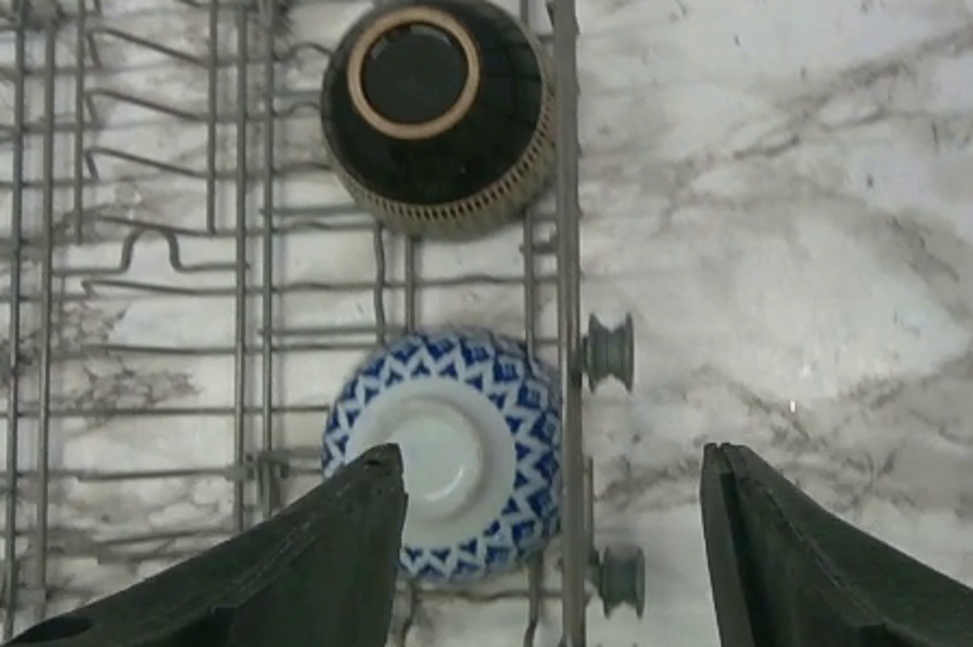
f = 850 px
Find the depth of the blue patterned bowl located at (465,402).
Answer:
approximately 13.4 in
Is the blue patterned bowl right of the gripper or left of it?
Answer:
left
